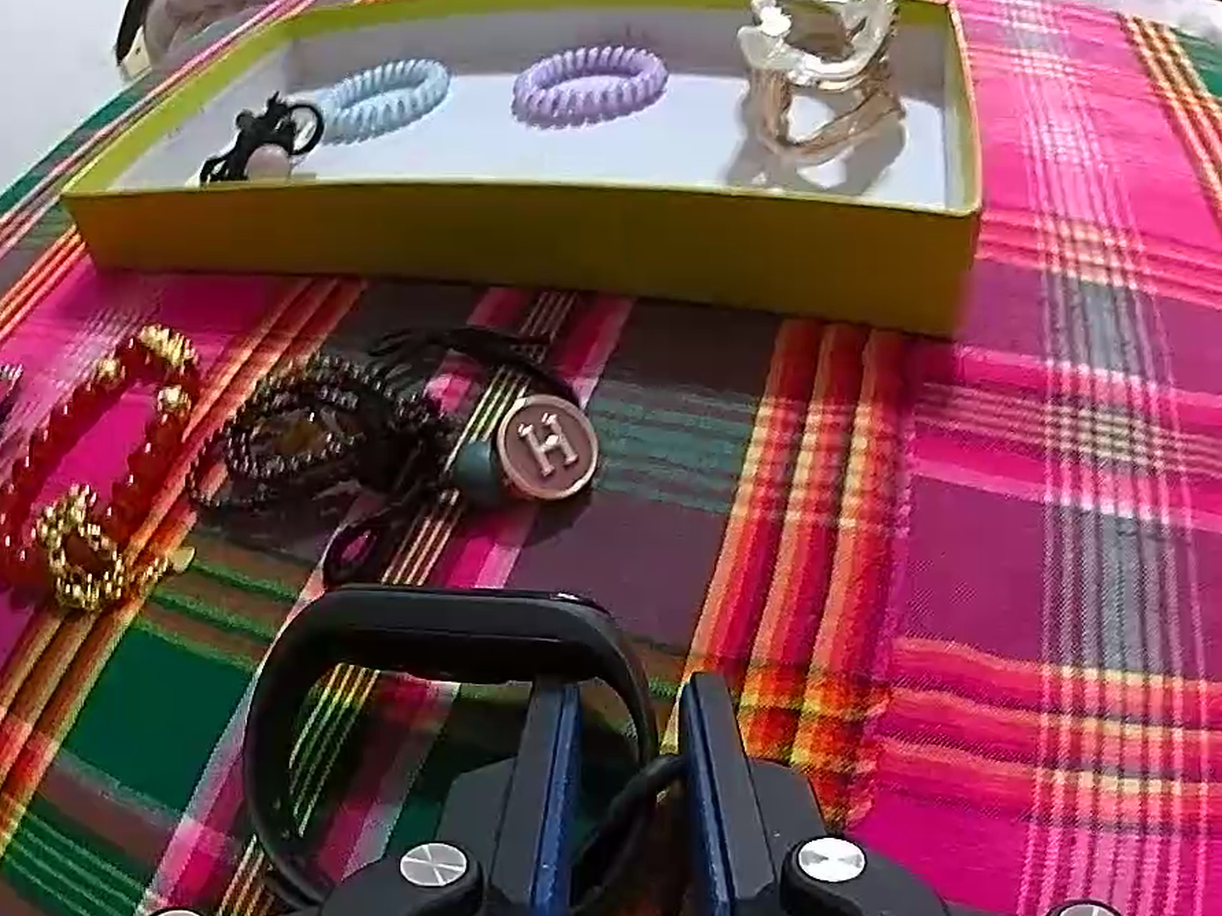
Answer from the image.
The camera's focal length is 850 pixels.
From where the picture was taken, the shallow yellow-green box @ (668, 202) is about 17.4 cm away.
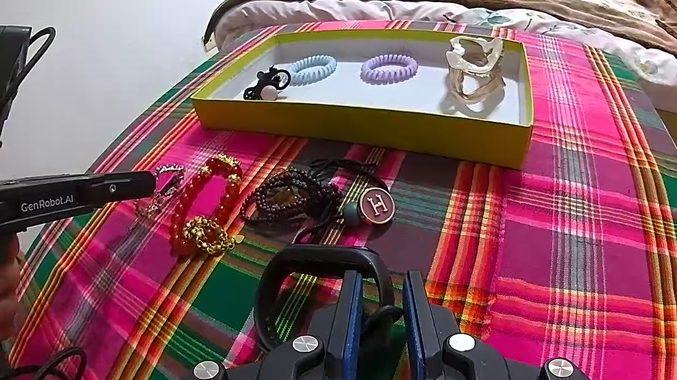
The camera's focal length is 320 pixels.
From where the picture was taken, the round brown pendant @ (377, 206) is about 17.1 cm away.
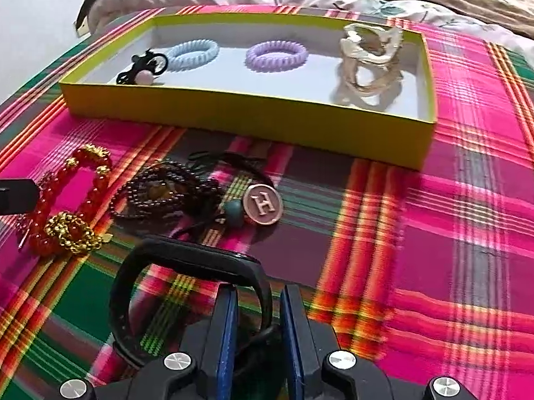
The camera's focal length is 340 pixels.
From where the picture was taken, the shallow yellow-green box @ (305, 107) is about 17.6 cm away.
